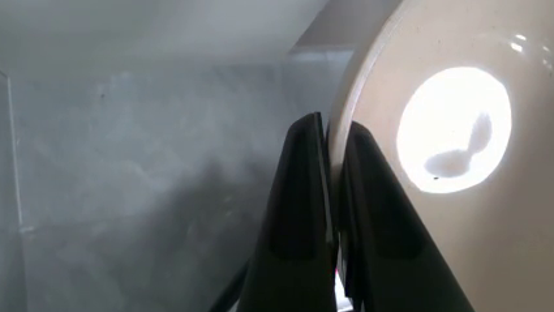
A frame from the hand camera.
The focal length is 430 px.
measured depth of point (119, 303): 72cm
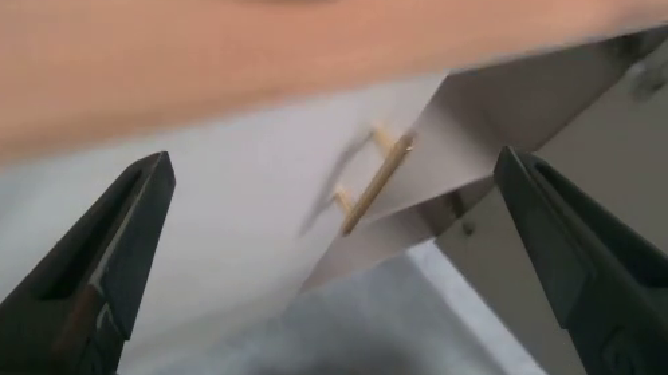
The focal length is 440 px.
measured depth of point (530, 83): 70cm
